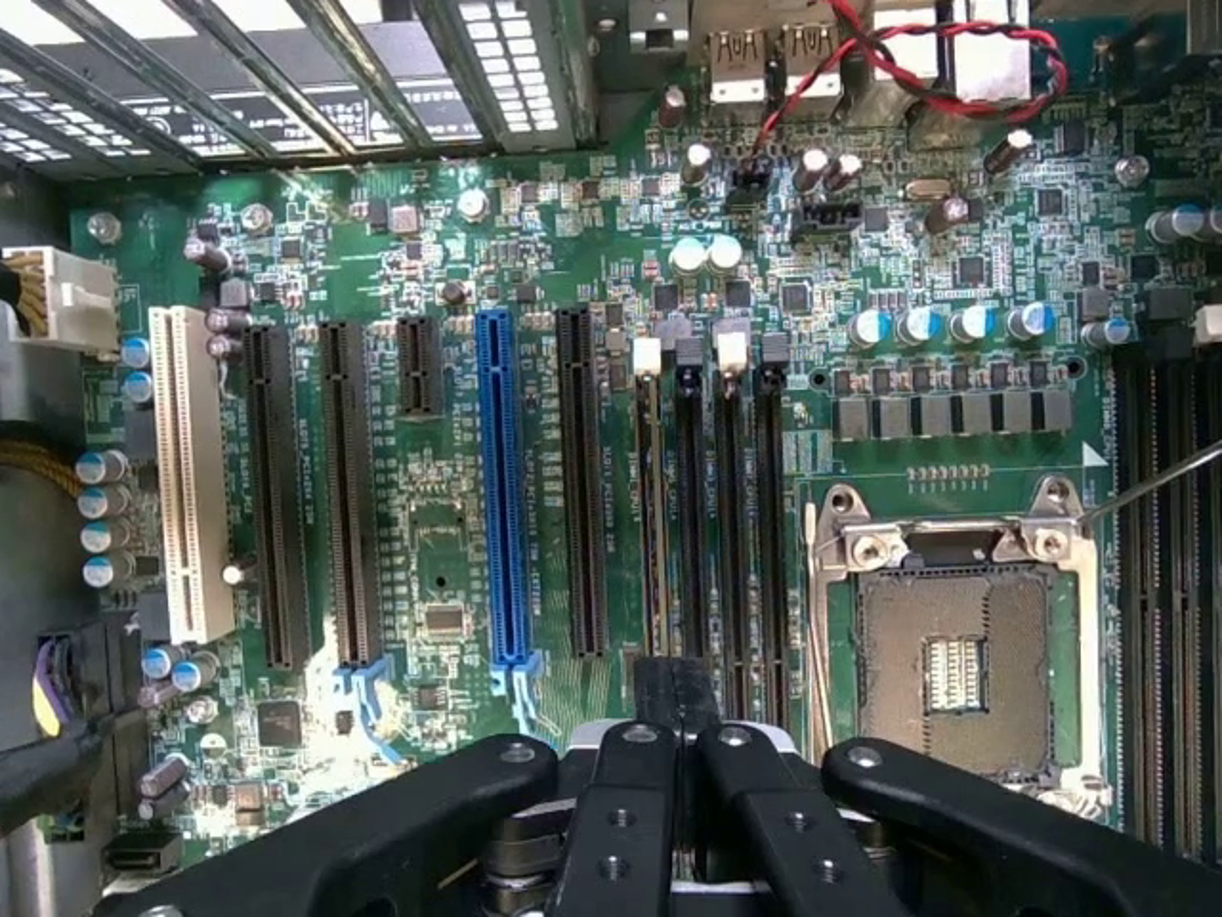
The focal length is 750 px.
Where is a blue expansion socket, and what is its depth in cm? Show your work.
Pixel: (493, 325)
Edges: (495, 310), (512, 665)
Apparent size = sqrt((512 - 495)^2 + (665 - 310)^2) = 355 px
Physical size ≈ 8.9 cm
Distance = focal length * physical size / apparent size = 750 * 8.9 / 355 = 18.8 cm
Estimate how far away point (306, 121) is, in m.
0.174
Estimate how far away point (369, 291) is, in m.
0.197
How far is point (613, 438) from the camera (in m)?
0.196
